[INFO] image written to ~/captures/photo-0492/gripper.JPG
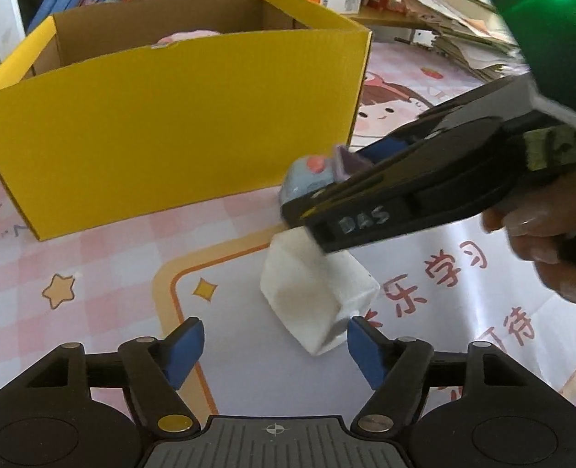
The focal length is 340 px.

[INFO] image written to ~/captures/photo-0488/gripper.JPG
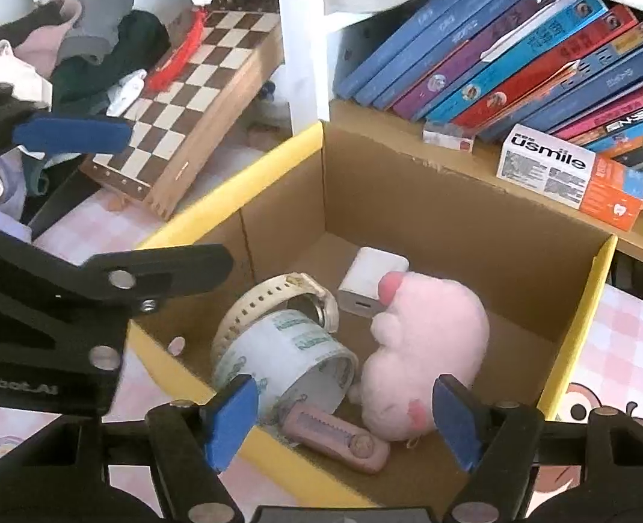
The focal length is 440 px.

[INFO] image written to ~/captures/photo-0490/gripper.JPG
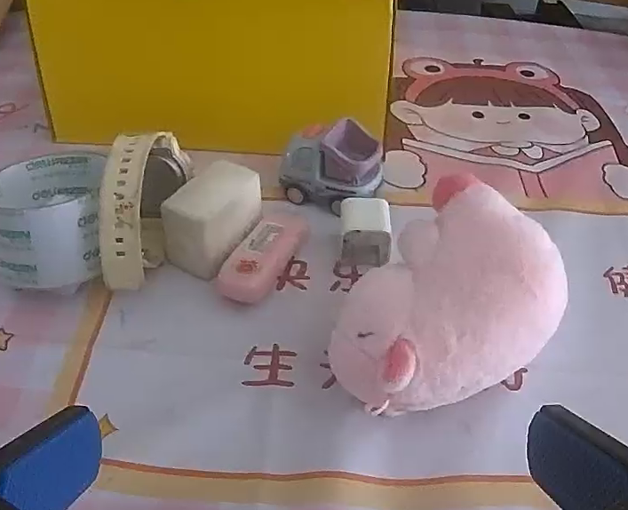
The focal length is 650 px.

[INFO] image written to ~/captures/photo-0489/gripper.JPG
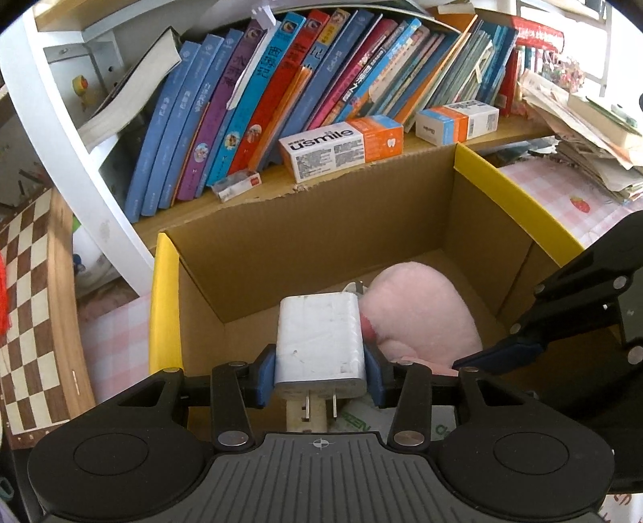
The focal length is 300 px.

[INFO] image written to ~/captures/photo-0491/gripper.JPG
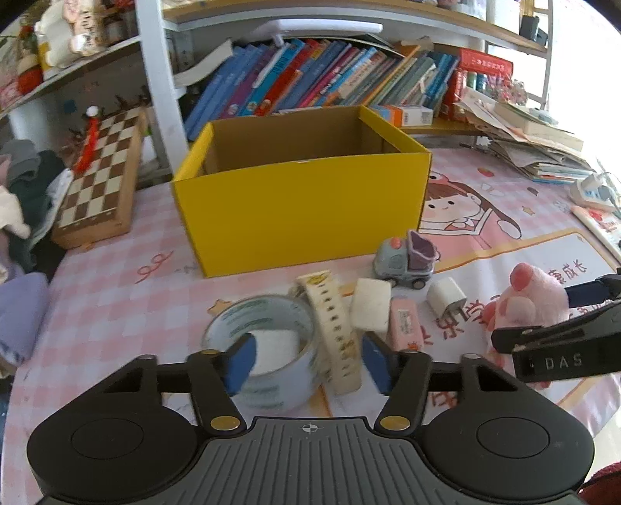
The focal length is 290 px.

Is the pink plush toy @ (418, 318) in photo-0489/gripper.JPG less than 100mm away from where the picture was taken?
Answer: nope
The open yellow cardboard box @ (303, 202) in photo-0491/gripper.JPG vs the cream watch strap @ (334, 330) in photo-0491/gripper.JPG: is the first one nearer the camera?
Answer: nope
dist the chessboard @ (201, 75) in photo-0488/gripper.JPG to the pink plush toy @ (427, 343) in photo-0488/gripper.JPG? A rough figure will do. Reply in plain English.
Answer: The distance from the chessboard @ (201, 75) in photo-0488/gripper.JPG to the pink plush toy @ (427, 343) in photo-0488/gripper.JPG is 385mm.
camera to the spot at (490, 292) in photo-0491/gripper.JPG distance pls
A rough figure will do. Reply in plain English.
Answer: The estimated depth of the spot at (490, 292) in photo-0491/gripper.JPG from the camera is 266mm.
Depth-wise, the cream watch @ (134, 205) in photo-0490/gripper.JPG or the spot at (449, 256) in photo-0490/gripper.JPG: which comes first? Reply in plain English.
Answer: In the depth comparison of the cream watch @ (134, 205) in photo-0490/gripper.JPG and the spot at (449, 256) in photo-0490/gripper.JPG, the closer one is the spot at (449, 256) in photo-0490/gripper.JPG.
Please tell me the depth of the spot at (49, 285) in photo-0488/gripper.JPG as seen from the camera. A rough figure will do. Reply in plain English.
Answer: The camera sees the spot at (49, 285) in photo-0488/gripper.JPG at a depth of 97mm.
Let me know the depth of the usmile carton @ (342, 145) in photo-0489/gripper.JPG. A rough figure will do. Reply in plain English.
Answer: The estimated depth of the usmile carton @ (342, 145) in photo-0489/gripper.JPG from the camera is 316mm.
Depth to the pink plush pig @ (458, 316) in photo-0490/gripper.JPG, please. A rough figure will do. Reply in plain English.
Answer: Looking through the camera, the pink plush pig @ (458, 316) in photo-0490/gripper.JPG is about 254mm away.
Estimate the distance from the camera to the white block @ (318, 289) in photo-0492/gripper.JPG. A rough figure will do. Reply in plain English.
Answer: The white block @ (318, 289) in photo-0492/gripper.JPG lies at roughly 142mm from the camera.
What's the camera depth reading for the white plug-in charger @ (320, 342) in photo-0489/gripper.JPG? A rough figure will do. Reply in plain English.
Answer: The distance between the lens and the white plug-in charger @ (320, 342) in photo-0489/gripper.JPG is 136mm.
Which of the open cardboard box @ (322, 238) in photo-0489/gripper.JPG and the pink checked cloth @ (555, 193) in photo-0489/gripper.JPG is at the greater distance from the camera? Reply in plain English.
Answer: From the camera's viewpoint, the farther of the open cardboard box @ (322, 238) in photo-0489/gripper.JPG and the pink checked cloth @ (555, 193) in photo-0489/gripper.JPG is the pink checked cloth.
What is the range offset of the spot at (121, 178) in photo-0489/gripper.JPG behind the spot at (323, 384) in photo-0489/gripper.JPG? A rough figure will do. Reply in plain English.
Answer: From the viewpoint, the spot at (121, 178) in photo-0489/gripper.JPG is farther than the spot at (323, 384) in photo-0489/gripper.JPG by approximately 183mm.
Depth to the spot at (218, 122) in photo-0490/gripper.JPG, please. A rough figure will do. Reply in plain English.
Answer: From where the picture was taken, the spot at (218, 122) in photo-0490/gripper.JPG is about 427mm away.
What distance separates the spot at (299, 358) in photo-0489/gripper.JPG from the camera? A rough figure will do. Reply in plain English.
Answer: The estimated depth of the spot at (299, 358) in photo-0489/gripper.JPG from the camera is 132mm.
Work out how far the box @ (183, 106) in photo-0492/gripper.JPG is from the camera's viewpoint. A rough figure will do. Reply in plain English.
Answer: Seen from the camera, the box @ (183, 106) in photo-0492/gripper.JPG lies at a depth of 172mm.
